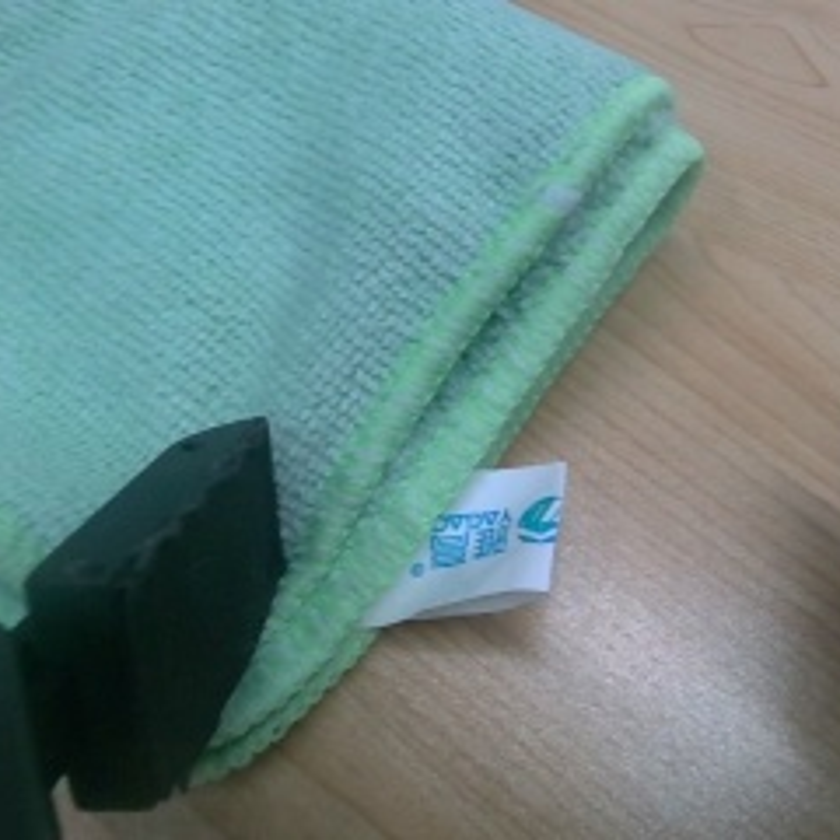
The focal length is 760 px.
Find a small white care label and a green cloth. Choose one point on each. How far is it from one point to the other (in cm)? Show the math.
Small white care label: at (477, 572), depth ~ 9.7 cm
Green cloth: at (299, 215), depth ~ 10.4 cm
Offset in the image plane ~ 5.3 cm
Depth offset = 10.4 - 9.7 = 0.7 cm
Straight-line distance = sqrt(offset in the image plane**2 + depth offset**2) = sqrt(5.3**2 + 0.7**2) = 5.3 cm
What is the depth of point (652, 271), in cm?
12.9
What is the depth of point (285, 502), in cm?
8.9
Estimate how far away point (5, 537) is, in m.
0.089
